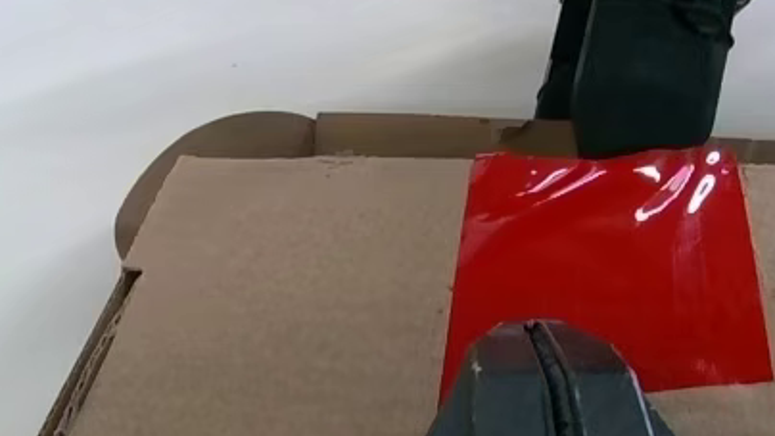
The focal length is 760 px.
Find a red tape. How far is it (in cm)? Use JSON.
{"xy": [626, 248], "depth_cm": 11.5}
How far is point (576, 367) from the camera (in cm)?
7.4
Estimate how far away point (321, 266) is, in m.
0.122
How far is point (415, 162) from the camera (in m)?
0.136
